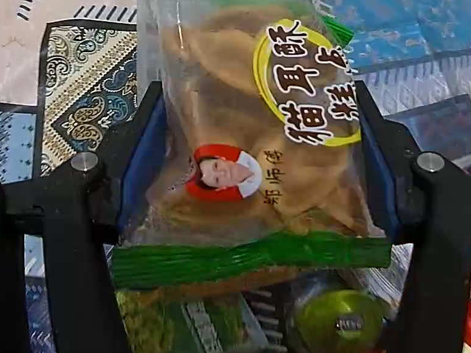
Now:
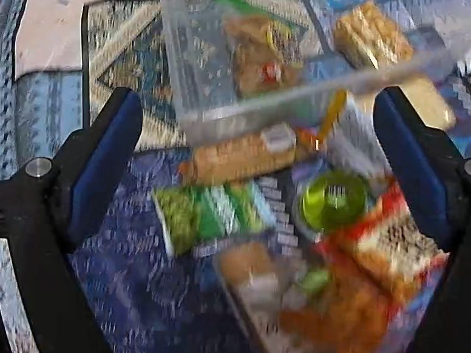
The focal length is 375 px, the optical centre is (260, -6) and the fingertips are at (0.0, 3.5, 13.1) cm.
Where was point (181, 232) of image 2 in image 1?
[148, 351]
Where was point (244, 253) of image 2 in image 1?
out of view
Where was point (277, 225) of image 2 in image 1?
[268, 346]
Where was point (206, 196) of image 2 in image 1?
[181, 311]
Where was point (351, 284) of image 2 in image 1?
out of view
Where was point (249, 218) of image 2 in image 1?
[235, 337]
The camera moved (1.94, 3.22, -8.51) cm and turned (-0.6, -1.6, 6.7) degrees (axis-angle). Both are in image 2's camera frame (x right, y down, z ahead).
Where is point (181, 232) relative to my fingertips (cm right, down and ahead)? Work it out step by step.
In image 1: (148, 351)
Lens distortion: too large to triangulate
Estimated depth ~ 20.8 cm
Right of the camera ~ -5.2 cm
Down from the camera ~ 15.8 cm
Offset = (right, down, depth) - fingertips = (-5.2, 15.8, 20.8) - (0.0, 3.5, 13.1) = (-5.2, 12.3, 7.7) cm
Between the fingers? no
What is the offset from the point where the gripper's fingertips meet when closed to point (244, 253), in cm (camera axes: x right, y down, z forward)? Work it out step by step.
In image 1: out of view, so can't triangulate
Estimated depth ~ 19.2 cm
Right of the camera ~ -1.0 cm
Down from the camera ~ 16.1 cm
Offset = (right, down, depth) - fingertips = (-1.0, 16.1, 19.2) - (0.0, 3.5, 13.1) = (-1.0, 12.6, 6.1) cm
Between the fingers? no
